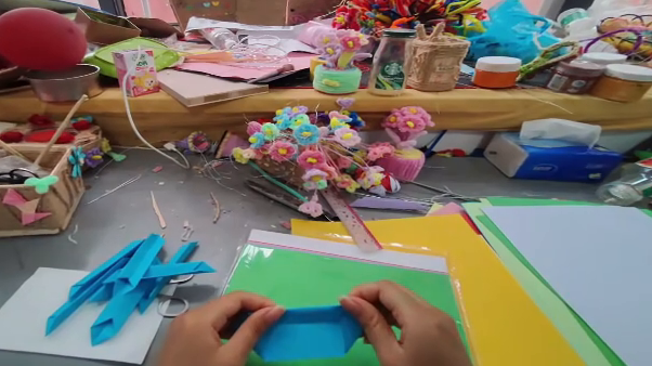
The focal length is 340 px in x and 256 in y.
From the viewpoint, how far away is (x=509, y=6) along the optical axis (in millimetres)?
631

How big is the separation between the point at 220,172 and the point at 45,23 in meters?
0.365

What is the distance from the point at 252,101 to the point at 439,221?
1.048 feet

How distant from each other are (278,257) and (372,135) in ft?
1.105

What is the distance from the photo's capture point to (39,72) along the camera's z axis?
0.423m

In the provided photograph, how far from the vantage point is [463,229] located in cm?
45.0

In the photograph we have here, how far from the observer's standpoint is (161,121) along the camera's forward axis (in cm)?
50.1

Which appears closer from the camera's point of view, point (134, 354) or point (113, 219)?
point (134, 354)

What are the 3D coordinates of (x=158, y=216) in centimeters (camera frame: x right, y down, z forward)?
(-21.0, 5.5, 41.9)

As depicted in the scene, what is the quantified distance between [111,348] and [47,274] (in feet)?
0.403

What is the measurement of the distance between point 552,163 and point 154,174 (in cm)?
60.2

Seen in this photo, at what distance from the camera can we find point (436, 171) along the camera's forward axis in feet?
2.029

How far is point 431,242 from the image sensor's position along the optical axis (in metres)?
0.431

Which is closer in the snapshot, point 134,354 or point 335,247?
point 134,354

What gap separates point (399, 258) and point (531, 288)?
12.3 centimetres

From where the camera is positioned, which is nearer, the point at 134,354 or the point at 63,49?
the point at 134,354

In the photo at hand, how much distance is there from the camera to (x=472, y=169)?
2.101ft

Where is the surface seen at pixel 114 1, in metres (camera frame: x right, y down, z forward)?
(-0.604, -0.685, 0.793)

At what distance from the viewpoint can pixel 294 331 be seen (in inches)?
10.83

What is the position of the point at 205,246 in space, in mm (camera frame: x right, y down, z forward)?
(-135, 92, 389)

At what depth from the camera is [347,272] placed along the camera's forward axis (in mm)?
371
